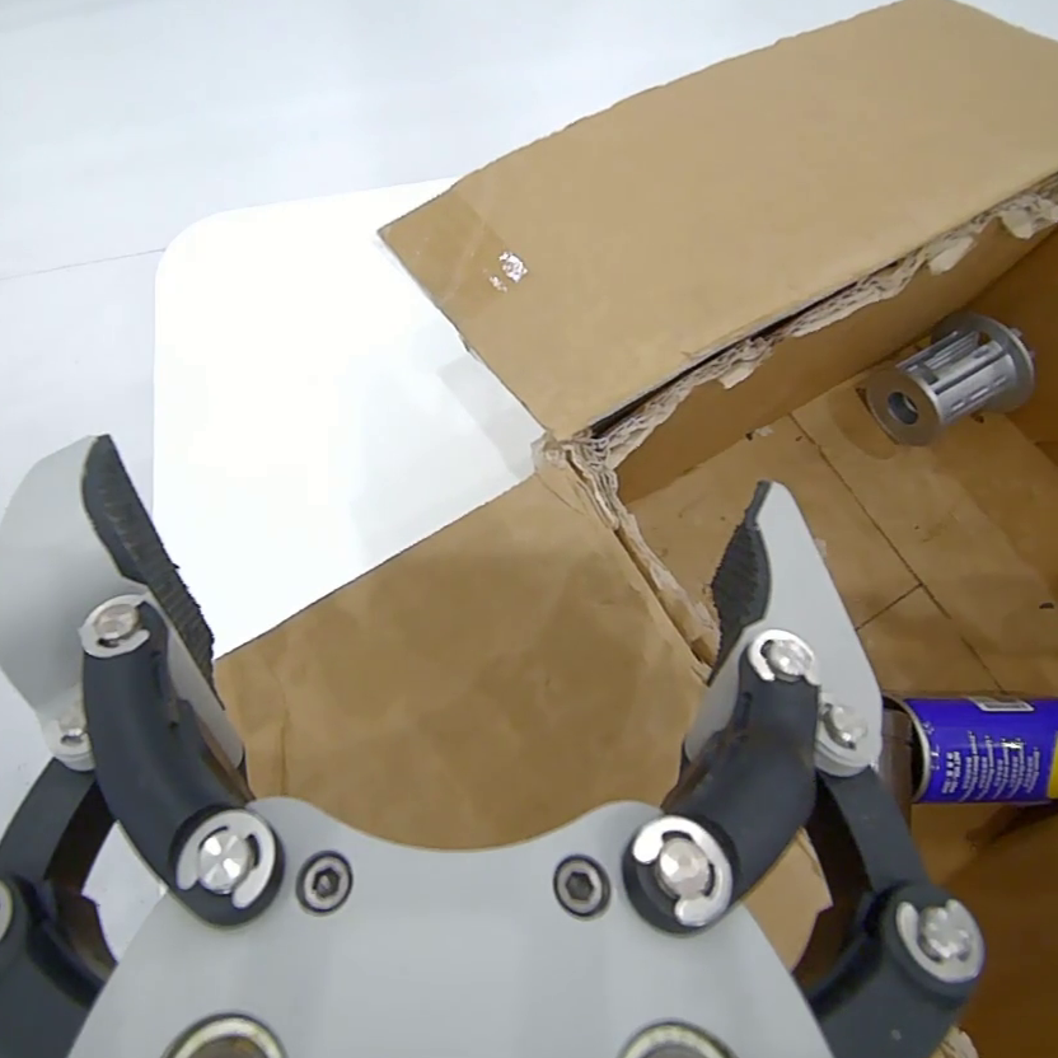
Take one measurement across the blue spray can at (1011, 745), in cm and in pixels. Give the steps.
Real size ≈ 4.2 cm
Opposite edges: (1011, 805), (1012, 701)
Size in the image = √((1012 − 1011)² + (805 − 701)²) = 104 px
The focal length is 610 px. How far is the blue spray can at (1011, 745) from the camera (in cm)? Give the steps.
Depth = focal length × real size ÷ size in the image = 610 × 4.2 ÷ 104 = 24.6 cm
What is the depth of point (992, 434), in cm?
32.6
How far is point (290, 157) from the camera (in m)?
1.333
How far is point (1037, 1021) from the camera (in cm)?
16.5
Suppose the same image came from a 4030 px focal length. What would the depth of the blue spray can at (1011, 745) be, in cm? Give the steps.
Depth = focal length × real size ÷ size in the image = 4030 × 4.2 ÷ 104 = 162.8 cm
